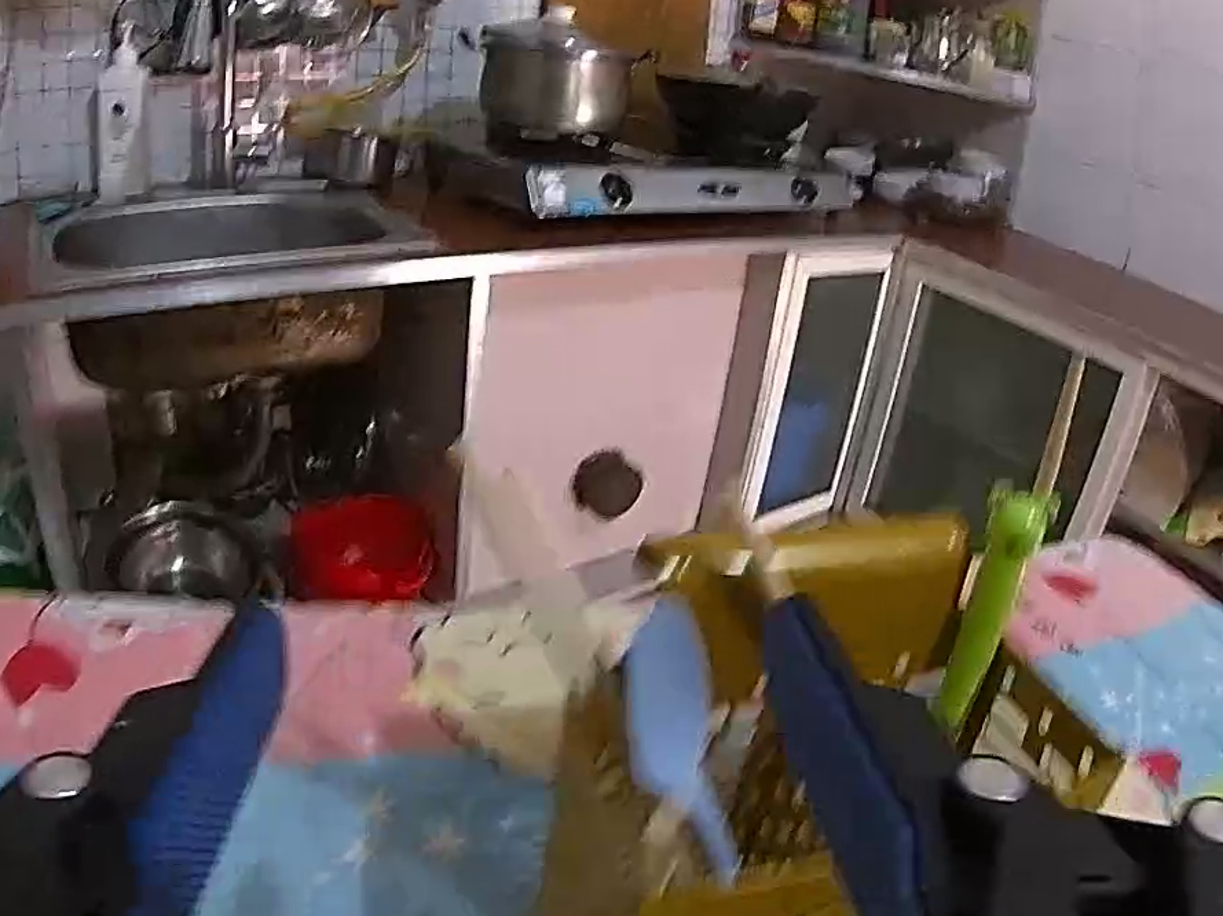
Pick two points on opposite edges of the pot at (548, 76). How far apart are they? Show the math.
True size ≈ 22.8 cm
Opposite edges: (483, 71), (629, 71)
Size in the image = 629 − 483 = 146 px
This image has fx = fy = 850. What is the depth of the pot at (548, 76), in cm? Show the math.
Depth = focal length × true size / size in the image = 850 × 22.8 / 146 = 132.7 cm
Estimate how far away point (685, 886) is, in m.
0.154
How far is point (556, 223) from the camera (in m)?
1.217
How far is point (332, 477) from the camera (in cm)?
147.0
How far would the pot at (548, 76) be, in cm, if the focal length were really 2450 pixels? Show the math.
Depth = focal length × true size / size in the image = 2450 × 22.8 / 146 = 382.6 cm
